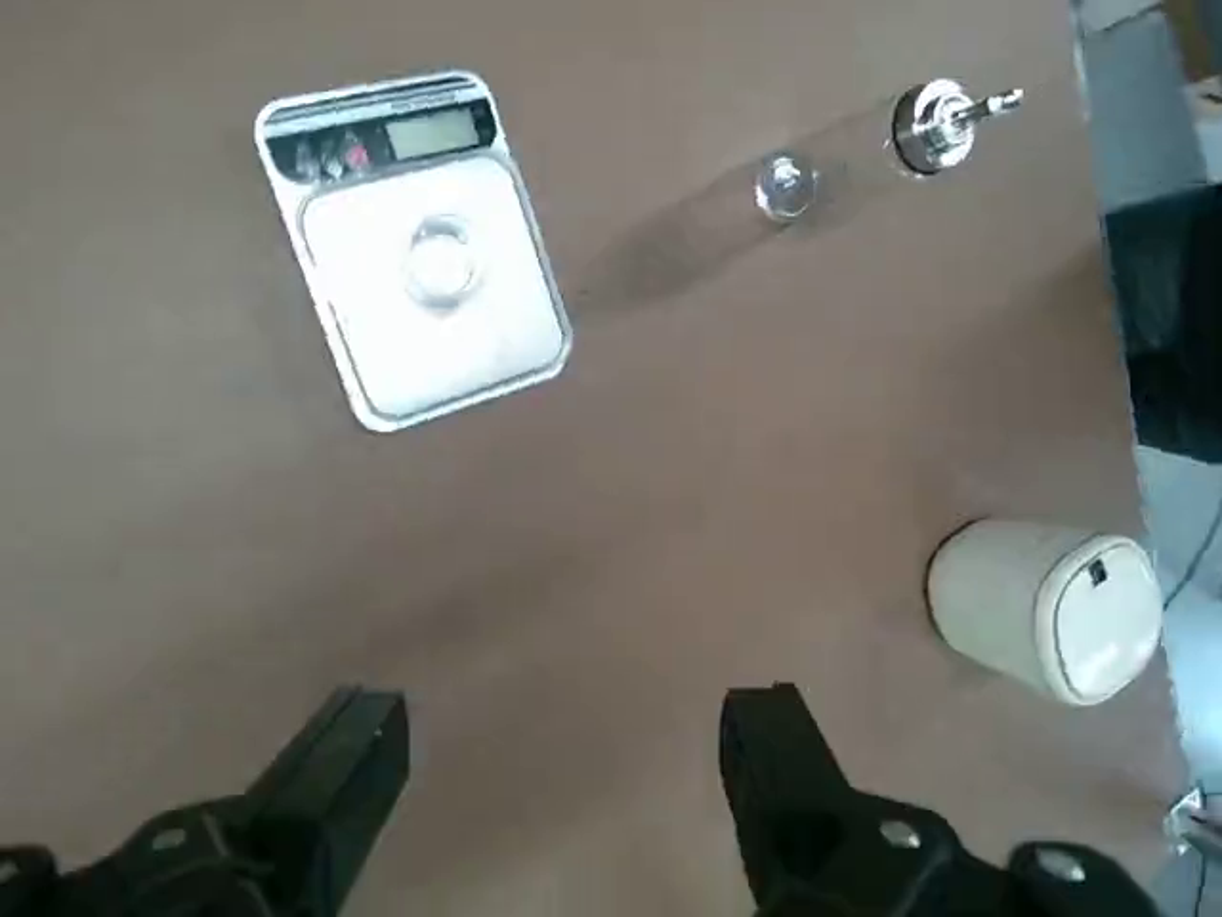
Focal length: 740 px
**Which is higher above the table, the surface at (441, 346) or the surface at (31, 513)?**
the surface at (441, 346)

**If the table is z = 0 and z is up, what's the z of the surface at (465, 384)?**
30 mm

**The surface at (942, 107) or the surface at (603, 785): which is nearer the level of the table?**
the surface at (603, 785)

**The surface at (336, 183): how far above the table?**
24 mm

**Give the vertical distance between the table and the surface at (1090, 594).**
138 mm

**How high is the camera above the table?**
513 mm

